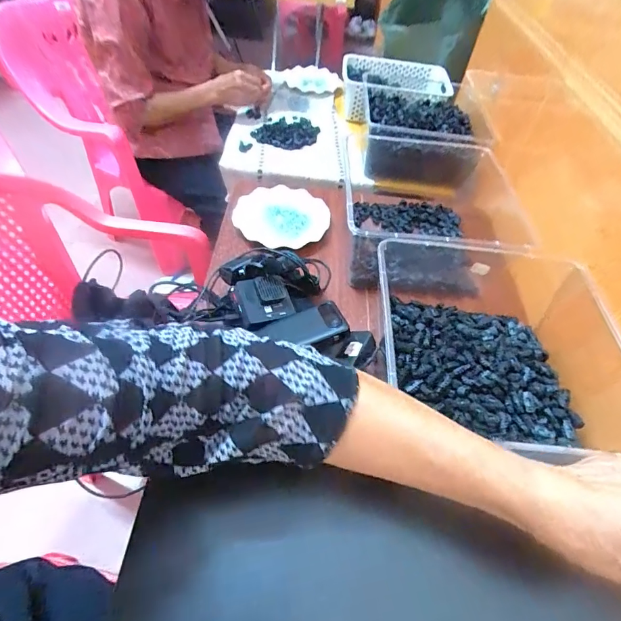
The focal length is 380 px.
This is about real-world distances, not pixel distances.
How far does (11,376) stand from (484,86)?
1344 millimetres

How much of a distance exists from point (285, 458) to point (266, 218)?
610 mm

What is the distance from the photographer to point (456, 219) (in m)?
0.850

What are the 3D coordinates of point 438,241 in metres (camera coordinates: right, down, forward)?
(0.194, -0.104, 0.580)

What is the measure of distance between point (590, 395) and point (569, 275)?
18.8 centimetres

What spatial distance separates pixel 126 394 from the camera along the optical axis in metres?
0.188

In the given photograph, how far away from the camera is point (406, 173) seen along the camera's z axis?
98.8cm

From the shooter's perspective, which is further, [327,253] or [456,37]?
[456,37]

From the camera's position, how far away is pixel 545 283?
632mm

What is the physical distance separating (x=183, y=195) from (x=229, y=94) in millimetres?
335

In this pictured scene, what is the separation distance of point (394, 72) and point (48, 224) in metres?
1.102

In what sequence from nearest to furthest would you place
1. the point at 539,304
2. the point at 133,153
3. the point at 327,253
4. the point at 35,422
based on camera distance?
the point at 35,422
the point at 539,304
the point at 327,253
the point at 133,153

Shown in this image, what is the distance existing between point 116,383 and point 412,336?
47.6cm

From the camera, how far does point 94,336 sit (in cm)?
19.5

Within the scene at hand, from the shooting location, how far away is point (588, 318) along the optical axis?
590 millimetres

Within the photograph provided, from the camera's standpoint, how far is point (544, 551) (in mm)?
291

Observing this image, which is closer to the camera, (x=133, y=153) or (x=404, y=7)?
(x=133, y=153)

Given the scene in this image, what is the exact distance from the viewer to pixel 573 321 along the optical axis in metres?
0.612

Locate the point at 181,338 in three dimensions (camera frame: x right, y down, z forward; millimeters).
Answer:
(-74, 16, 219)

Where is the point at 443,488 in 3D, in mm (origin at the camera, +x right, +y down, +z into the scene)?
(82, 110, 236)

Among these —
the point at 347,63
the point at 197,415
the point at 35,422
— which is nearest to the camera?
the point at 35,422

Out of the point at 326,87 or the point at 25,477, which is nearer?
the point at 25,477

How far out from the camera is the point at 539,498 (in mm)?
221
